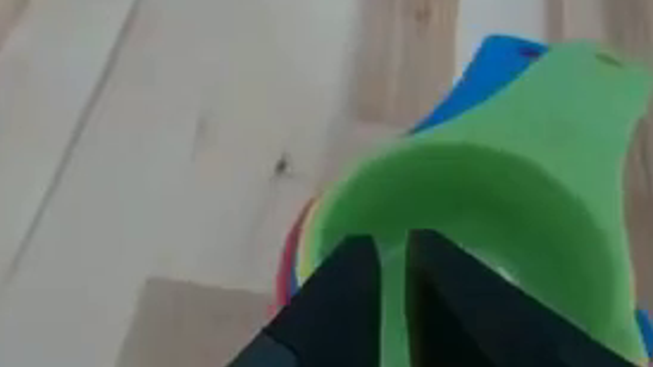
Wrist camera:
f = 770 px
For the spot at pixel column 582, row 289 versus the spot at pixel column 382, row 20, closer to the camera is the spot at pixel column 582, row 289.
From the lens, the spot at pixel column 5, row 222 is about 25 cm away.
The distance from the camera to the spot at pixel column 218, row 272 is 25 cm.
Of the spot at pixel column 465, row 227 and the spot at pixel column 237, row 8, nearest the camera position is the spot at pixel column 465, row 227.
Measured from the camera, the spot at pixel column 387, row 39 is 31 cm away.
